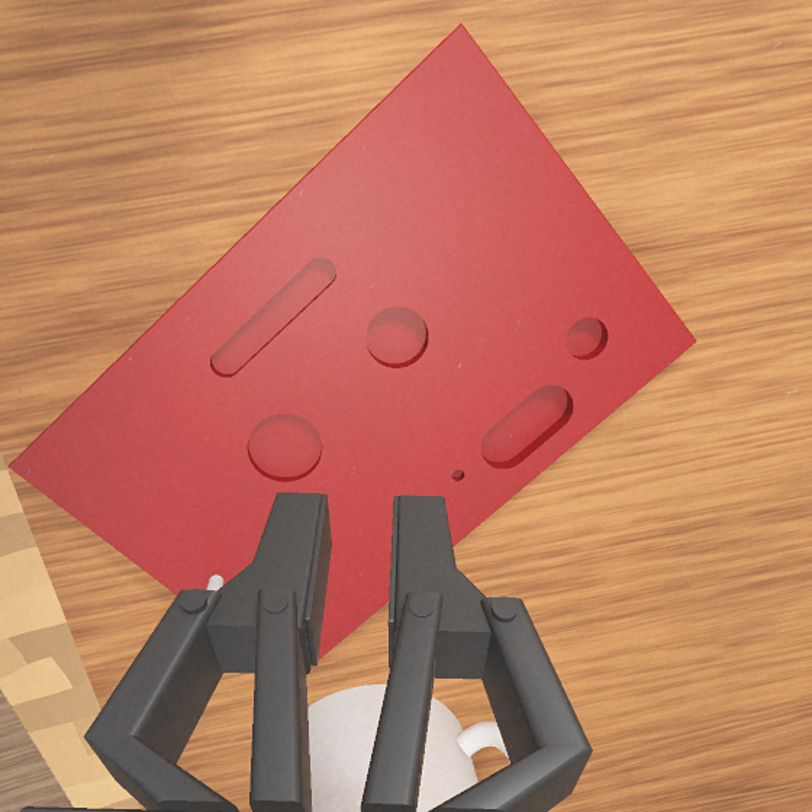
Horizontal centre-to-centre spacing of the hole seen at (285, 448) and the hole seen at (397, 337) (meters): 0.06
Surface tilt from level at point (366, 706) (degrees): 89
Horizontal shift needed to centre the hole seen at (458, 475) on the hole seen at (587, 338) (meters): 0.07
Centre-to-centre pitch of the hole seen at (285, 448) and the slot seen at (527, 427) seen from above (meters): 0.09
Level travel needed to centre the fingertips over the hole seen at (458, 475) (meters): 0.06
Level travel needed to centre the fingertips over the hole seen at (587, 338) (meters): 0.09
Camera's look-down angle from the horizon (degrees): 69
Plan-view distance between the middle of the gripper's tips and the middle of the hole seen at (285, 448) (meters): 0.03
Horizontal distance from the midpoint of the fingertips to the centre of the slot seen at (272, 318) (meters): 0.03
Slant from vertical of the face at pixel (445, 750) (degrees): 1
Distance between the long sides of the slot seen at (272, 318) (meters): 0.01
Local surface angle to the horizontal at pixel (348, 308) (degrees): 0
